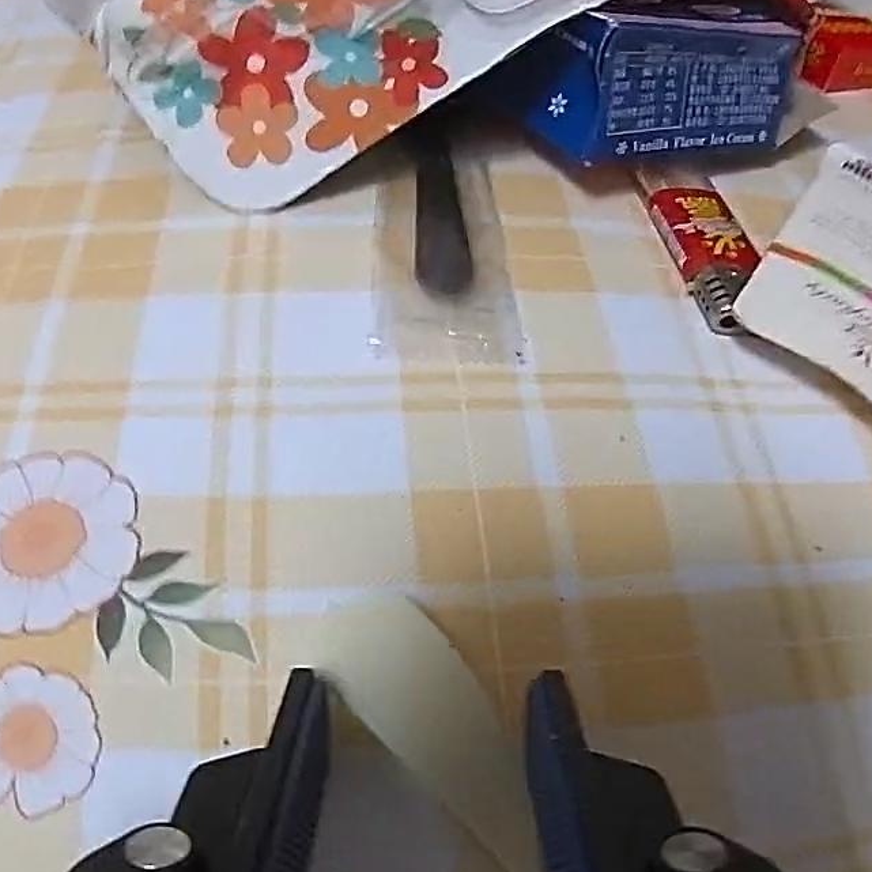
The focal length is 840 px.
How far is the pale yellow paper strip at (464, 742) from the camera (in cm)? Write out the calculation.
Physical size ~ 1.7 cm
Endpoints: (420, 784), (496, 714)
Size in the image = sqrt((496 - 420)**2 + (784 - 714)**2) = 103 px
Distance from the camera = focal length * physical size / size in the image = 840 * 1.7 / 103 = 13.9 cm
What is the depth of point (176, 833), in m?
0.077
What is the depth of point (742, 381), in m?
0.183
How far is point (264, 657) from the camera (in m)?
0.135
